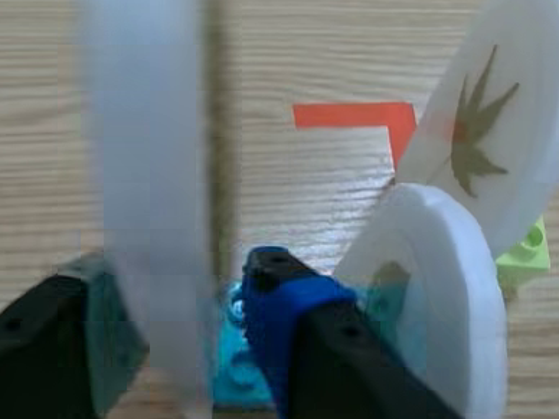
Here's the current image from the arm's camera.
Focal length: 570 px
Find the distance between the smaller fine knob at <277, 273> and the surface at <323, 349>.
I can't find the smaller fine knob in this picture.
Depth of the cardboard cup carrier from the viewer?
I don't see the cardboard cup carrier anywhere in the frame.
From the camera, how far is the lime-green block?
around 16.4cm
